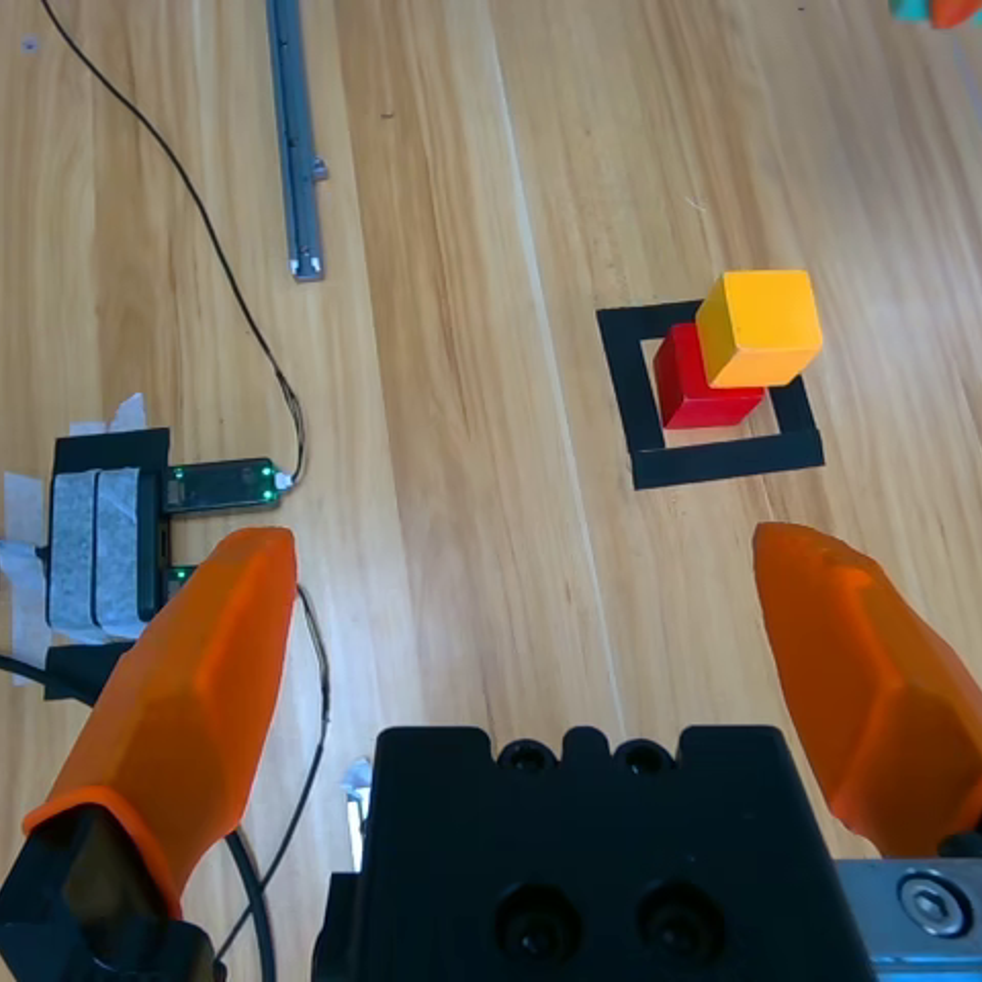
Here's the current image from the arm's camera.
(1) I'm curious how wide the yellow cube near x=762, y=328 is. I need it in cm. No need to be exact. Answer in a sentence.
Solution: The breadth of the yellow cube near x=762, y=328 is about 5 cm.
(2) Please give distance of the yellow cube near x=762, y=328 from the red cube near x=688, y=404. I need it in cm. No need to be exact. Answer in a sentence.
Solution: A straight line from the yellow cube near x=762, y=328 to the red cube near x=688, y=404 would be 6 cm long.
